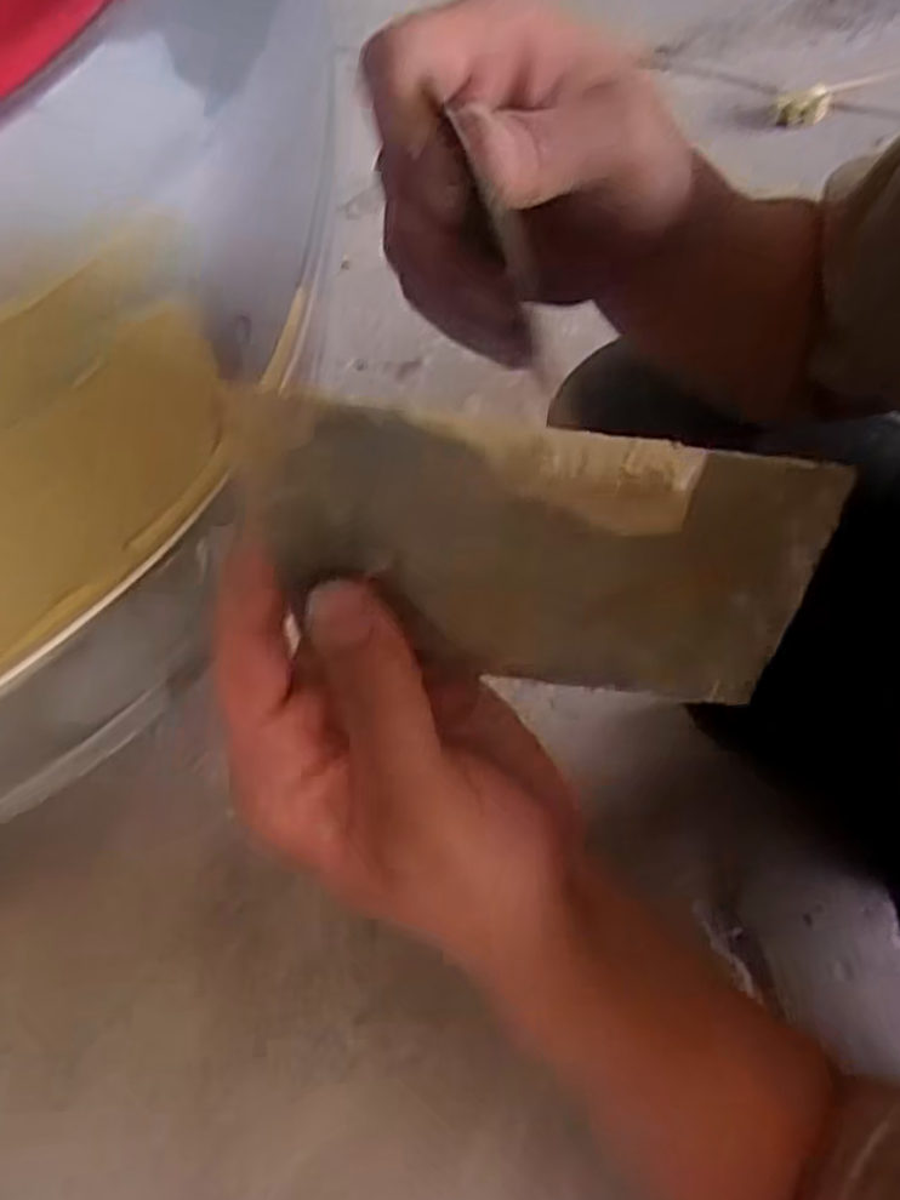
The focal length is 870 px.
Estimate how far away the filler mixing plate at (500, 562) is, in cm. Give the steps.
Edge pixels: (227, 462), (828, 546)
Real size ≈ 14.7 cm
Size in the image = sqrt((828 - 227)^2 + (546 - 462)^2) = 607 px
Depth = focal length * real size / size in the image = 870 * 14.7 / 607 = 21.1 cm
